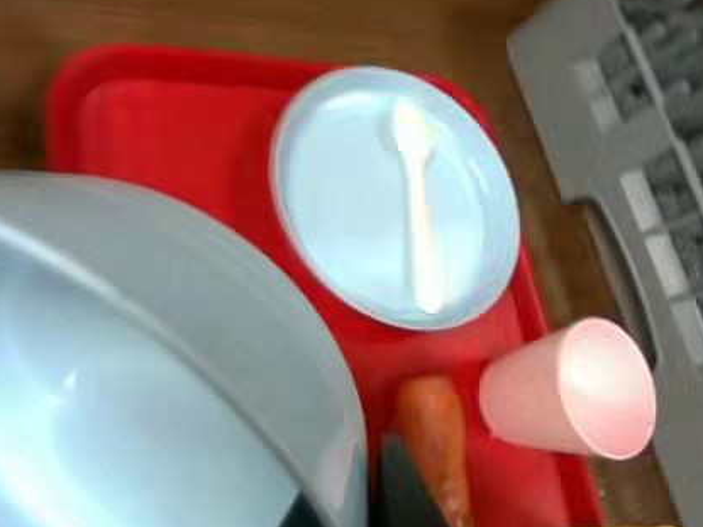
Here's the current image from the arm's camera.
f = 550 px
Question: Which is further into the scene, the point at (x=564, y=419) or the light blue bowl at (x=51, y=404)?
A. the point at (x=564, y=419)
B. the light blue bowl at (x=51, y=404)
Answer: A

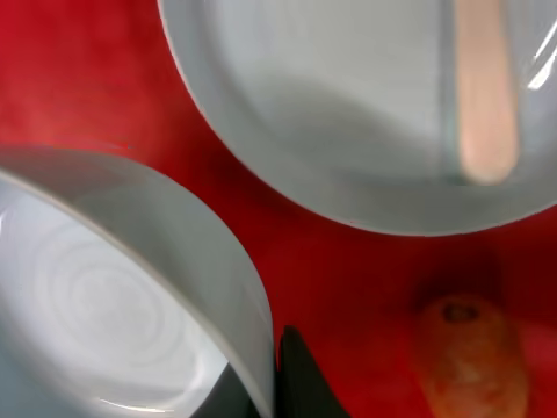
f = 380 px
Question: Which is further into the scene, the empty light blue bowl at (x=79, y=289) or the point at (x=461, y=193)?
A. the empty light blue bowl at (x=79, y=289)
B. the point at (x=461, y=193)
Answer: B

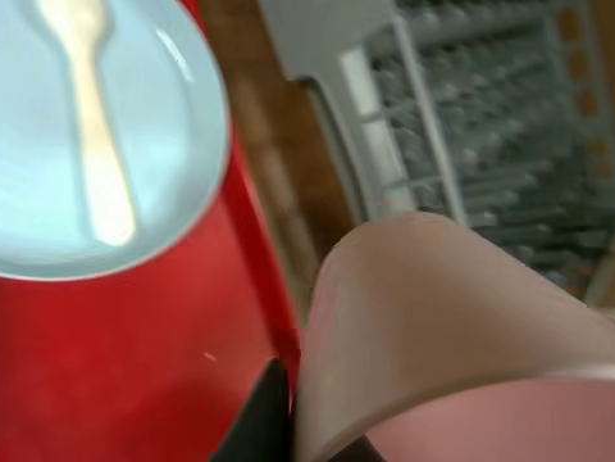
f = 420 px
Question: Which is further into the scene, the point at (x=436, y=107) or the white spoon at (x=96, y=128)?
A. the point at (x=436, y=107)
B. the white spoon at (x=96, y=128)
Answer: A

